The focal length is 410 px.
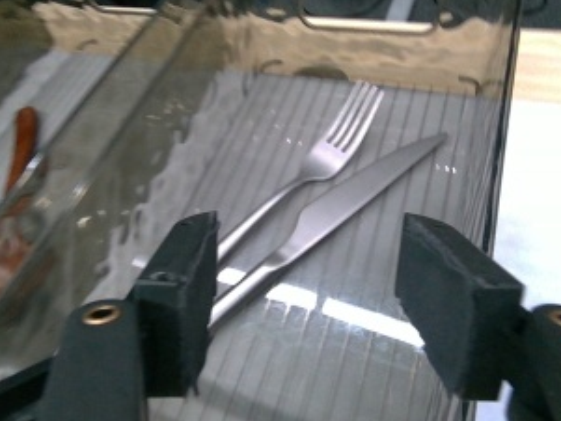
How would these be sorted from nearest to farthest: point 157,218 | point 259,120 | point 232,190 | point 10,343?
point 10,343
point 157,218
point 232,190
point 259,120

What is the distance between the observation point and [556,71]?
10.57 inches

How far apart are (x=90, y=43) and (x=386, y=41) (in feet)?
0.818

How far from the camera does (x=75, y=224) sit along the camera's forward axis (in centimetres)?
16.3

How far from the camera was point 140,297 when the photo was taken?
69 millimetres

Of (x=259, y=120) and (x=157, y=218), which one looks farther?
(x=259, y=120)

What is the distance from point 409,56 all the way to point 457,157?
7.6 centimetres

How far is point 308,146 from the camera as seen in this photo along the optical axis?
25.4 centimetres

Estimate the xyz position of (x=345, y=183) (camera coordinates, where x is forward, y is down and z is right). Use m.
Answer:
(0.233, -0.015, 0.037)

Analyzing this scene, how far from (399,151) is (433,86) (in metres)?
0.059

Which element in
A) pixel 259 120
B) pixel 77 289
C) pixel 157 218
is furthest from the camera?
pixel 259 120

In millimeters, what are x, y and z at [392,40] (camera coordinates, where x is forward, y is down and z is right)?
(257, -107, 70)

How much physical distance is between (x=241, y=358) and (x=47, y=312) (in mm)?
86

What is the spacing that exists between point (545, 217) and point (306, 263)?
0.123 m

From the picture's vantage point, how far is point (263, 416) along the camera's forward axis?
0.176 metres

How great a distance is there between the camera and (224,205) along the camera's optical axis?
23.9 centimetres

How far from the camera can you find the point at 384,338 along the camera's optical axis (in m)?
0.186

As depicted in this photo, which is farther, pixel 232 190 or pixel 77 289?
pixel 232 190

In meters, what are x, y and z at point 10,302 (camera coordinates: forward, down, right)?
(0.142, 0.033, -0.098)

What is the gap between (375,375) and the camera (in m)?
0.178

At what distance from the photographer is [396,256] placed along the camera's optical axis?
20.6 centimetres

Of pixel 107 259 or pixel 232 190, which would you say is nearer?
pixel 107 259

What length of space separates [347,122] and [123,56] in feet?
0.447
